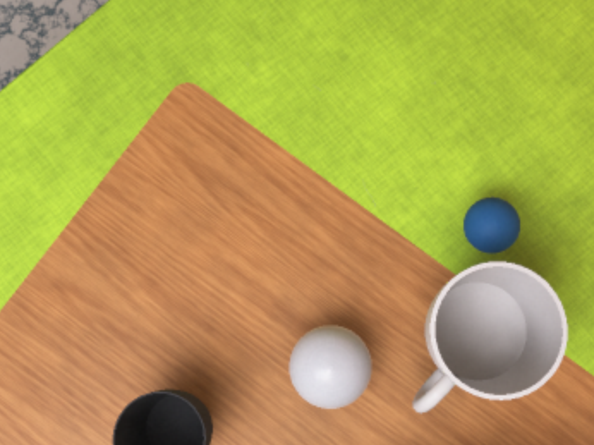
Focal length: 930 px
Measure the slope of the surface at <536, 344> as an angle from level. 85°.
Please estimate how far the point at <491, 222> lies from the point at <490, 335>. 85 mm.
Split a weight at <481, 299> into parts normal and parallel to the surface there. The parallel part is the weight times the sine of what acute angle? 0°.
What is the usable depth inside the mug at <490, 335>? 80 mm.
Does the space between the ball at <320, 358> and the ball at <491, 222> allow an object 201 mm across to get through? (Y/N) N.
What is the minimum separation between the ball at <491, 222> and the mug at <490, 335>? 15 mm.
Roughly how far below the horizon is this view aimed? 83°.
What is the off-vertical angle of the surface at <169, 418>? 90°.
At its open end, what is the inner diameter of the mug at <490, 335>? 81 mm.
